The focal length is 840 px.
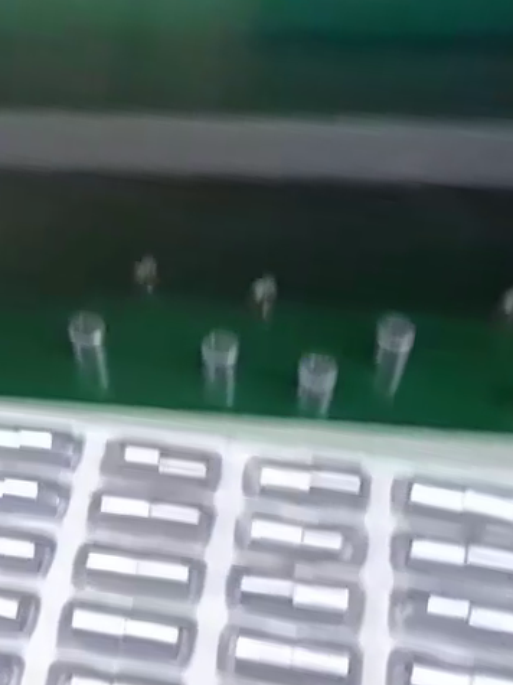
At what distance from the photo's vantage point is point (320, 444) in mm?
671

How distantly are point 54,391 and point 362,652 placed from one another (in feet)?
1.249

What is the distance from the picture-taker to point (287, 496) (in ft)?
1.980

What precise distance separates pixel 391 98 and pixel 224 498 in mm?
1033

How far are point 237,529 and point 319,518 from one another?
0.059 metres

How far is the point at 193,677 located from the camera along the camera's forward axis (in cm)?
52.9

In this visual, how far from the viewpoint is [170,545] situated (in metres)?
0.580

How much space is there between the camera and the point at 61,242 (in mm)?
760

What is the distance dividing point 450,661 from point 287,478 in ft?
0.525

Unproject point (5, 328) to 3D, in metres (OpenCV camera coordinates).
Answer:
(-0.236, -0.014, 0.767)

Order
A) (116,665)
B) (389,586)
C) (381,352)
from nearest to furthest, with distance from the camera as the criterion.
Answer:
(116,665)
(389,586)
(381,352)

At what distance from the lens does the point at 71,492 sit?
1.969 feet

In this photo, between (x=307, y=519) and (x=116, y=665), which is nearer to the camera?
(x=116, y=665)

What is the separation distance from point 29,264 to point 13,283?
0.023 meters

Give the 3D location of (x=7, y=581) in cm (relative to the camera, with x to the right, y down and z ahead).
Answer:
(-17.1, 16.5, 55.5)

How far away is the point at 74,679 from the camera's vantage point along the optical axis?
1.664 feet

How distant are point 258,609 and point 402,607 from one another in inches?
3.84

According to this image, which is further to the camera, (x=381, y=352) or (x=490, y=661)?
(x=381, y=352)

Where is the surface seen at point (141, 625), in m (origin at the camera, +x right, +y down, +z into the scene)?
(-0.075, 0.186, 0.537)

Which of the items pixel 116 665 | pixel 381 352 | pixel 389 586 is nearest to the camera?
pixel 116 665

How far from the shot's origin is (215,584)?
56.9 centimetres

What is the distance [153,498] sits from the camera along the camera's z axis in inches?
23.48

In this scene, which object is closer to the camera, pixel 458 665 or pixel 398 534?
pixel 458 665
